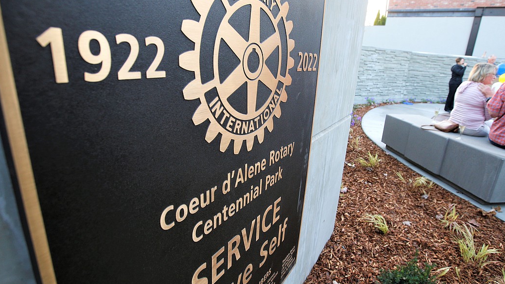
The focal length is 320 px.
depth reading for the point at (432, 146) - 4.2 metres.
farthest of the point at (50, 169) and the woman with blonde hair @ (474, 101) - The woman with blonde hair @ (474, 101).
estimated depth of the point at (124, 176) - 1.4 metres.
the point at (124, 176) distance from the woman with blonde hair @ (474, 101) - 4.1 metres.
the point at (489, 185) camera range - 3.5 metres.
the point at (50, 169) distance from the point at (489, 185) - 4.0 metres.
